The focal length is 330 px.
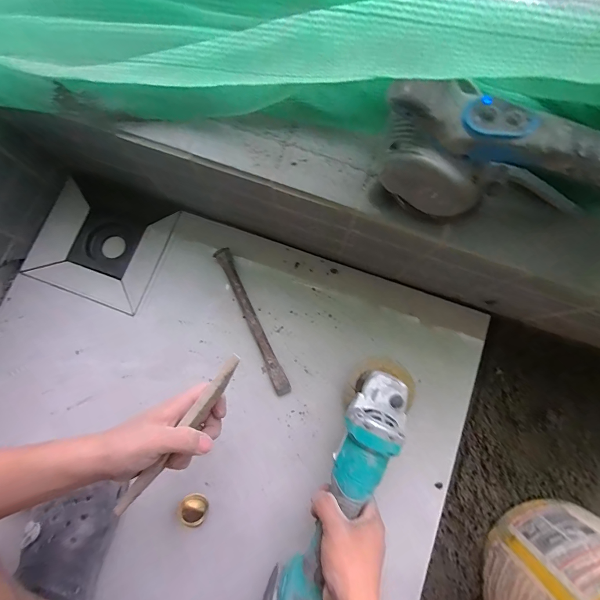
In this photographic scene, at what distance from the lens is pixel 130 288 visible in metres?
0.542

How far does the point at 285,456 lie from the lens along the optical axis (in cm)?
49.3

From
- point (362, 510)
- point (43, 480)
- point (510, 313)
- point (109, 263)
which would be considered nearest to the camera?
point (43, 480)

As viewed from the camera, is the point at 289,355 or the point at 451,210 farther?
the point at 289,355

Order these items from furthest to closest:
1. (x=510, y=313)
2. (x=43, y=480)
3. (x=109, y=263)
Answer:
(x=109, y=263)
(x=510, y=313)
(x=43, y=480)

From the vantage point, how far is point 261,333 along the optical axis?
0.511 m

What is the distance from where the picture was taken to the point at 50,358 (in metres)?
0.517

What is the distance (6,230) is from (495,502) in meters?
0.823

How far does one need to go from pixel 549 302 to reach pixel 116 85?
54.5cm

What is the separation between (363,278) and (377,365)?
0.145 metres

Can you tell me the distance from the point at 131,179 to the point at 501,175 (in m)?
0.499

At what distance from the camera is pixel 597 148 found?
0.263 metres

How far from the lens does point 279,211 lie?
1.449 feet

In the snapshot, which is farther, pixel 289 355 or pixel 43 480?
pixel 289 355

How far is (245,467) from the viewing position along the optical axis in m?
0.494

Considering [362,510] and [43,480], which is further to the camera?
[362,510]

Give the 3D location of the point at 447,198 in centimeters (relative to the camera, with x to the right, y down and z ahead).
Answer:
(14.6, -10.0, 32.9)

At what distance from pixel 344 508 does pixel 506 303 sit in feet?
1.138

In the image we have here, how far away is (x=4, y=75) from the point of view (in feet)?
1.047

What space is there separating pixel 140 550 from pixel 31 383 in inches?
11.55

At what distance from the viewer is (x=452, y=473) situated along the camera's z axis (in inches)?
19.28

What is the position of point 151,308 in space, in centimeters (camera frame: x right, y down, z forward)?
(-23.9, 1.4, 53.4)

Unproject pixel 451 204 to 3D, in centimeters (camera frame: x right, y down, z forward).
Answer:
(15.3, -9.7, 33.7)
